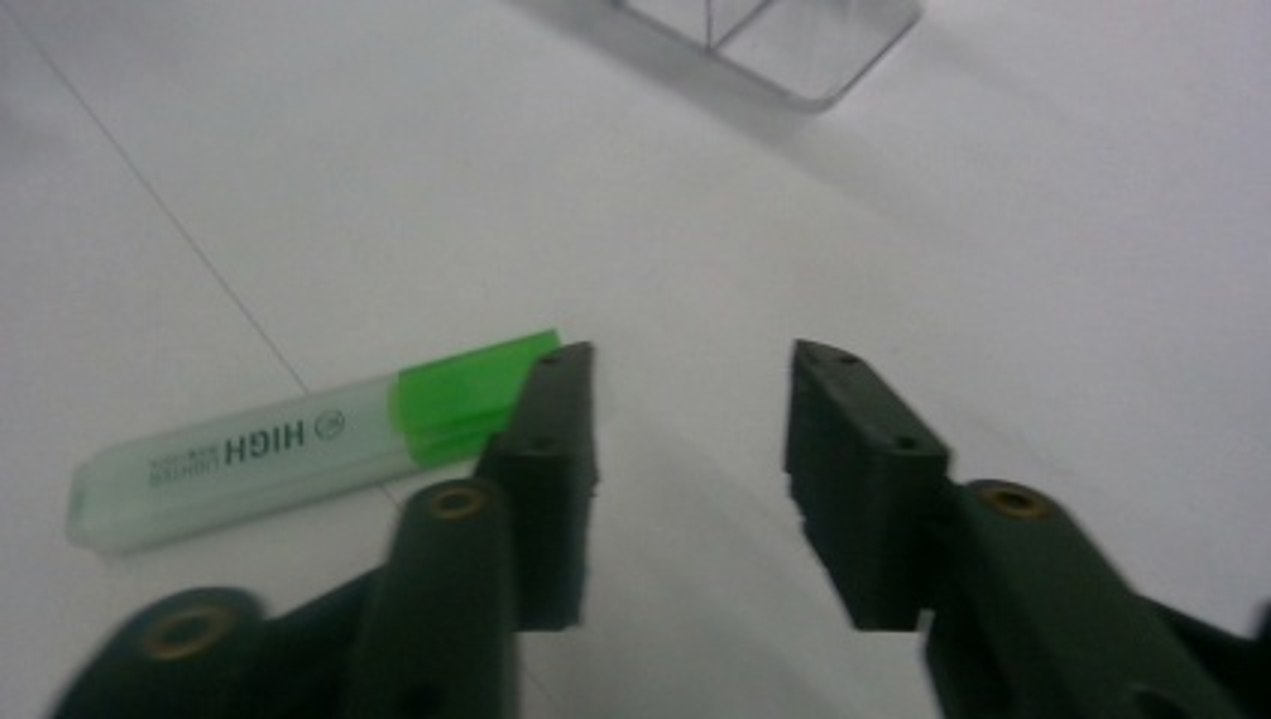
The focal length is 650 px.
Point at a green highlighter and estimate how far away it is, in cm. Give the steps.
Position in the image: (169, 486)
Opposite edges: (303, 399), (327, 491)
Apparent size = √((327 − 303)² + (491 − 399)²) = 95 px
Real size ≈ 2.3 cm
Distance = focal length × real size / apparent size = 650 × 2.3 / 95 = 15.7 cm
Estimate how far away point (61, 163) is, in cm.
21.9
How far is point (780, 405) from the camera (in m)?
0.158
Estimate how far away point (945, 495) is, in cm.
7.3
